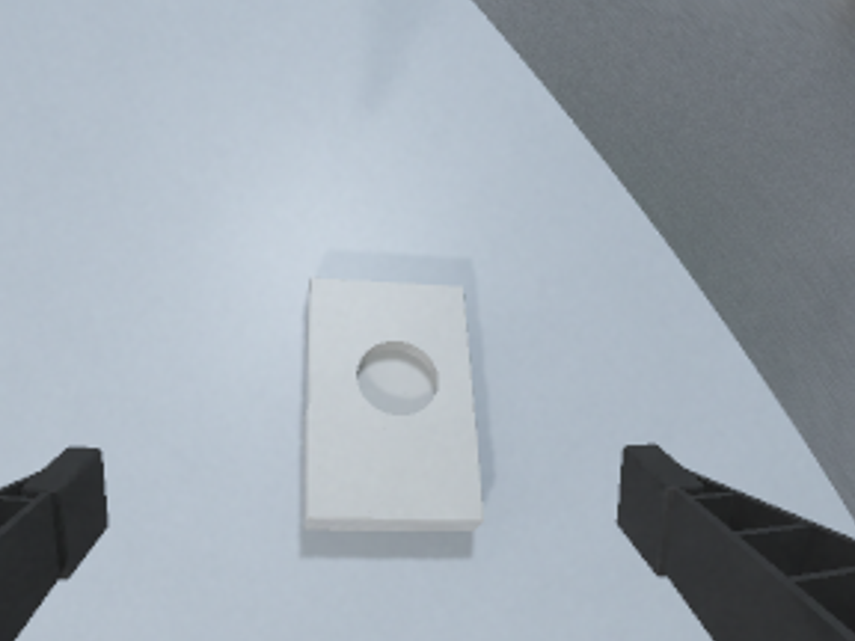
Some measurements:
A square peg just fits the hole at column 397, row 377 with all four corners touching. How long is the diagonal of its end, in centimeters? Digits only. 3.3
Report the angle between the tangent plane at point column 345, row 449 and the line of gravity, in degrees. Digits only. 90
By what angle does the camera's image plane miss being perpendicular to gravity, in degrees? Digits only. 33
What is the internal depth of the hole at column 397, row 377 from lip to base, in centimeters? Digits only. 0.7
